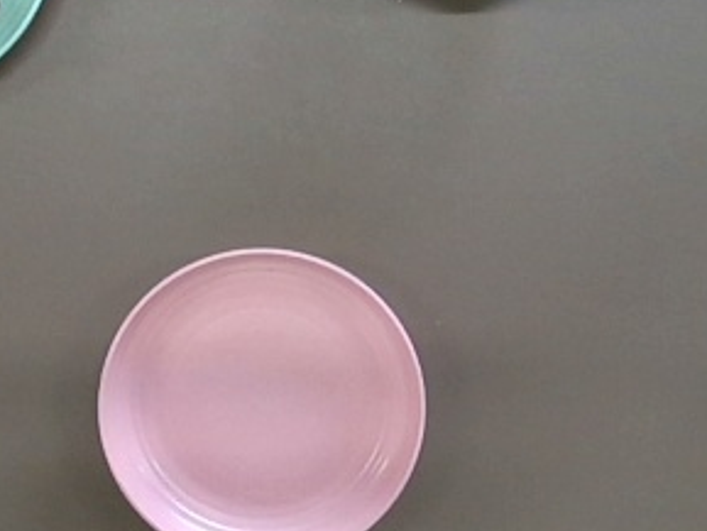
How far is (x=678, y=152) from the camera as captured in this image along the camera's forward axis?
1.986 feet

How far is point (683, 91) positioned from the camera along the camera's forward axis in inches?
23.67

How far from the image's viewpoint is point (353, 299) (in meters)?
0.585

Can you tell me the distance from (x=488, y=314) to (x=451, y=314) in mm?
23

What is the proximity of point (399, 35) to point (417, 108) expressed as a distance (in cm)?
4.6

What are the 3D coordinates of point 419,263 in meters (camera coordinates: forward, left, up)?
(0.599, -0.040, 0.002)

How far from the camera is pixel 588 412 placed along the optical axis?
2.031ft

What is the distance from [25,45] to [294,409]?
0.920 ft

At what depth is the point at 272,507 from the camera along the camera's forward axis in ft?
1.973

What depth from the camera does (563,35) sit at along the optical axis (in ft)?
1.936

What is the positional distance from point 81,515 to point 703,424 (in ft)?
1.312

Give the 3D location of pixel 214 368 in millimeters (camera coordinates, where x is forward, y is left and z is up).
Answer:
(591, 88, -64)

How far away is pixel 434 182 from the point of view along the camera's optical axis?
0.593m

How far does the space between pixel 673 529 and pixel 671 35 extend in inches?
12.28

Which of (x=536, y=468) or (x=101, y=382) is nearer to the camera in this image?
(x=101, y=382)

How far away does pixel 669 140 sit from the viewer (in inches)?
23.77

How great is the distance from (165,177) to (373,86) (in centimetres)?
13.9

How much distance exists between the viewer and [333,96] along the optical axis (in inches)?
22.89

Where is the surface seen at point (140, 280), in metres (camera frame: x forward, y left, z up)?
(0.583, 0.133, -0.009)

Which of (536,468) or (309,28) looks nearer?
(309,28)

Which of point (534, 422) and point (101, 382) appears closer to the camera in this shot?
point (101, 382)
